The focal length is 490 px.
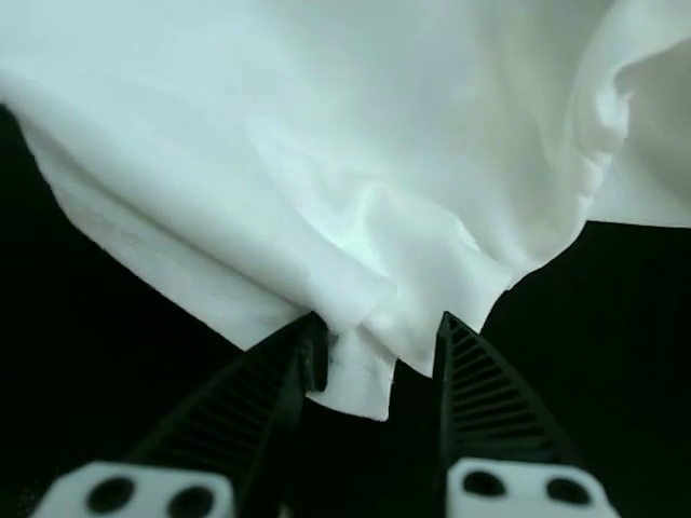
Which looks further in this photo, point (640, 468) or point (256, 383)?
point (640, 468)

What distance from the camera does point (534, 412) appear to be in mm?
95

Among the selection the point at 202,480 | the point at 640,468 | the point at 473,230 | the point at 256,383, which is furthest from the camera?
the point at 640,468

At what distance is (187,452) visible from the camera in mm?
88

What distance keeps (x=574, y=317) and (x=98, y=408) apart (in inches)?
7.00

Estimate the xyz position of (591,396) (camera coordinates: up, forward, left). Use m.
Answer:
(-0.055, 0.188, -0.095)

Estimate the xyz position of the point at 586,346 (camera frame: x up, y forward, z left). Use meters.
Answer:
(-0.034, 0.180, -0.090)

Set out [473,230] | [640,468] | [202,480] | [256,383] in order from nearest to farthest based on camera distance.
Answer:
[202,480]
[256,383]
[473,230]
[640,468]

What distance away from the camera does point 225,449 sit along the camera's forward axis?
9.0 centimetres

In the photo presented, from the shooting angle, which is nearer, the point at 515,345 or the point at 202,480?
the point at 202,480

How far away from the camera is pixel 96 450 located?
19.0cm

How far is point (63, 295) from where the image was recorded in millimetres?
168

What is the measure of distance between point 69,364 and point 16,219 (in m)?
0.054

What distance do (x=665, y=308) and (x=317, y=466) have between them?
0.142m

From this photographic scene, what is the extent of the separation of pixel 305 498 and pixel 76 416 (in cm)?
9.5

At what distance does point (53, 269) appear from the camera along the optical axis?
0.165 m

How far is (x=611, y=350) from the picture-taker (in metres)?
0.181

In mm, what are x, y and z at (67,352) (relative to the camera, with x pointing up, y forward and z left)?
(-35, 176, 98)

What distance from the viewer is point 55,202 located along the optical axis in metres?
0.158

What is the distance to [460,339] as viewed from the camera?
120 mm

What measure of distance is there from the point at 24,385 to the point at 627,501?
9.73 inches
